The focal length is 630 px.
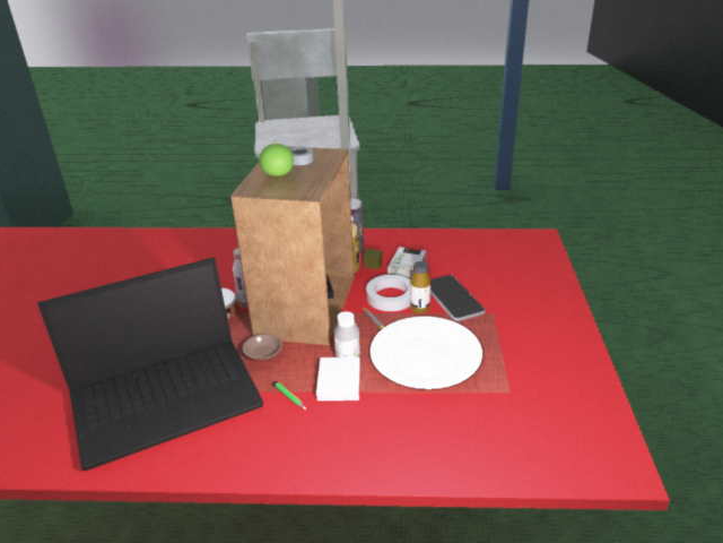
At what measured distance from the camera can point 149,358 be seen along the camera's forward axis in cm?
121.5

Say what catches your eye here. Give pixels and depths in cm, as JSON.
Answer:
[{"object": "laptop", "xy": [148, 360], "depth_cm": 121.6}, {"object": "box", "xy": [406, 261], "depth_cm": 148.4}]

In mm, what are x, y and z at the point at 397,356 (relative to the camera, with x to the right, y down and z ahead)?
(70, 167, 1230)

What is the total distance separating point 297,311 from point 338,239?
0.244 metres

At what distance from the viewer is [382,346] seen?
48.93 inches

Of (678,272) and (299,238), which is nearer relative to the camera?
(299,238)

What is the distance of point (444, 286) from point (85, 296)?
28.98 inches

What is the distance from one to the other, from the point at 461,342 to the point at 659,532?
2.752 feet

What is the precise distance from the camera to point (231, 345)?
126.6cm

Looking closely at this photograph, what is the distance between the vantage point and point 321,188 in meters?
1.152

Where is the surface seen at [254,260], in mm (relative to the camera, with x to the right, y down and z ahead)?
(-201, -20, 1196)

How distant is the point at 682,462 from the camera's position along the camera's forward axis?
176.5cm

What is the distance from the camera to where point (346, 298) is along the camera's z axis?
1.404 m

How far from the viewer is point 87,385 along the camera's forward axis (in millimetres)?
1183

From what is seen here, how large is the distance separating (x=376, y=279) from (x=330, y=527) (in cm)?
68.7

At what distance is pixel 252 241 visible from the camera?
1.173 metres

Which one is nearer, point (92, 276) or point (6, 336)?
point (6, 336)

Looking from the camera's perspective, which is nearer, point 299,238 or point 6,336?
point 299,238
